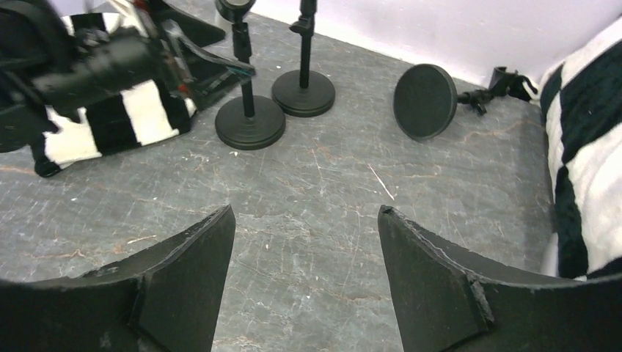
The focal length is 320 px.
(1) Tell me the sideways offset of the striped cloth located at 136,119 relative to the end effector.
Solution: 25.6 centimetres left
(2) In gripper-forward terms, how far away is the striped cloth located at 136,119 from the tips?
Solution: ~28.1 centimetres
